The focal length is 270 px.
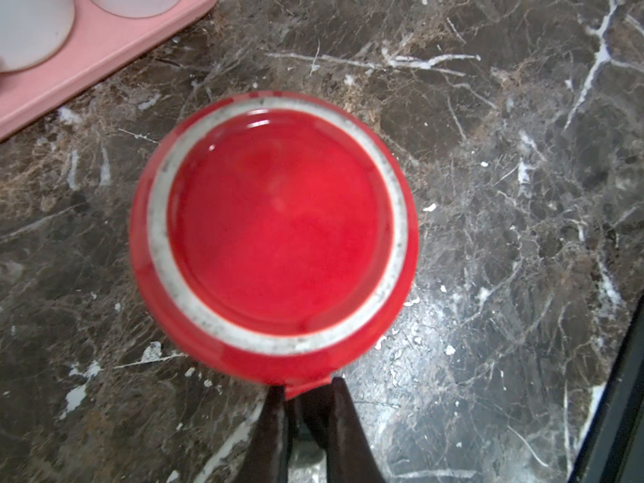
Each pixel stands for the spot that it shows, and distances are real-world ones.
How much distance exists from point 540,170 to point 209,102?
0.240 metres

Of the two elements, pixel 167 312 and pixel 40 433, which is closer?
pixel 167 312

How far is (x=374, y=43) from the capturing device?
21.2 cm

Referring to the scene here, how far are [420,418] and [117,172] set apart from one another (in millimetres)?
213

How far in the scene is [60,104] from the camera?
0.152m

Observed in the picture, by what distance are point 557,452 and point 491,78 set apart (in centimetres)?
24.1

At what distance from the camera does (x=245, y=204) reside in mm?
76

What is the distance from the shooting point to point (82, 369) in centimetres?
12.4

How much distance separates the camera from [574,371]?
6.82 inches

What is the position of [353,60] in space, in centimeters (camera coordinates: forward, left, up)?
(20.4, -2.3, 12.7)

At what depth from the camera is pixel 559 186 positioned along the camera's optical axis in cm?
20.8

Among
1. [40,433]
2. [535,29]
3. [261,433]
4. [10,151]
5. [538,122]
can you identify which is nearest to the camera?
[261,433]

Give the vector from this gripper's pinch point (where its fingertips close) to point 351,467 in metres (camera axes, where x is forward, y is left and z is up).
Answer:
(-0.041, -0.012, 0.010)

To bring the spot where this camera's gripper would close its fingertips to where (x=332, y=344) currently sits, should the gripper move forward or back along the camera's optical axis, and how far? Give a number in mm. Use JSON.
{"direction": "back", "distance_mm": 29}

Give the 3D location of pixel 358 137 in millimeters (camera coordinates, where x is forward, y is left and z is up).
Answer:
(82, -11, 29)

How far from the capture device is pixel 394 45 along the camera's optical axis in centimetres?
21.5

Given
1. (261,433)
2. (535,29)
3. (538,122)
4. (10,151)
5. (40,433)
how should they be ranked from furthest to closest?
(535,29) → (538,122) → (10,151) → (40,433) → (261,433)

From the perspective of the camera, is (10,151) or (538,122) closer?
(10,151)

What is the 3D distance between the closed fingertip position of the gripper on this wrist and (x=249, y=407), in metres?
0.057

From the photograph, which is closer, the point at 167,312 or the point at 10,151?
the point at 167,312

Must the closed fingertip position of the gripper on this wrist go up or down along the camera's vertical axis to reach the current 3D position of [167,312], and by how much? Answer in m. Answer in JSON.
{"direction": "up", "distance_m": 0.035}

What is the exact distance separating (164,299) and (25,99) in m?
0.186

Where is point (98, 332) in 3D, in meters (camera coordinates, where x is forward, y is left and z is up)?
(0.129, 0.113, -0.043)

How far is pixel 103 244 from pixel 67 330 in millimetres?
42

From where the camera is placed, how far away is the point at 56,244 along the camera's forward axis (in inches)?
5.30

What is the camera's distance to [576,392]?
0.170 m

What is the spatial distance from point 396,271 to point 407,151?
0.141m
